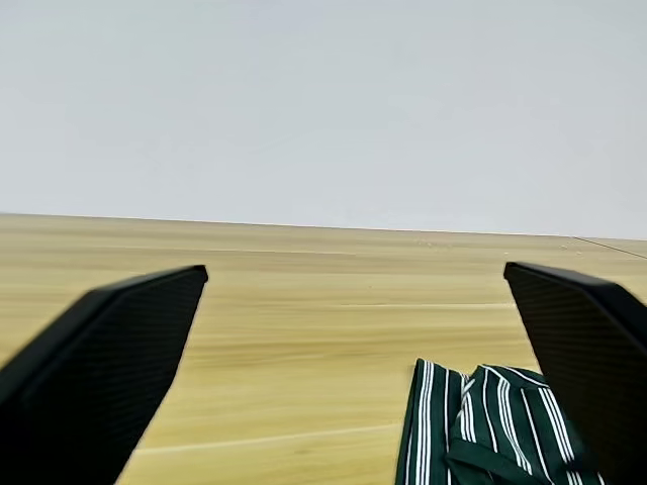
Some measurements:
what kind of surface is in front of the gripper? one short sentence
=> It's a light, wood-grain surface.
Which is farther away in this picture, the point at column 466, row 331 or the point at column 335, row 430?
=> The point at column 466, row 331.
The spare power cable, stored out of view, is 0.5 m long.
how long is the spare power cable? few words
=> 0.5 m long
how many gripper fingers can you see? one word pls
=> Two
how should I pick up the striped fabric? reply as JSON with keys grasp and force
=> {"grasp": "pinch a raised fold and lift slowly", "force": "light"}
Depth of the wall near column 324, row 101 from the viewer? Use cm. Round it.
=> Roughly 64 cm.
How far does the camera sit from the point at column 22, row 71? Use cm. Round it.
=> Roughly 54 cm.
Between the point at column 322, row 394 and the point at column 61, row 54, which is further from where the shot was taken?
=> The point at column 61, row 54.
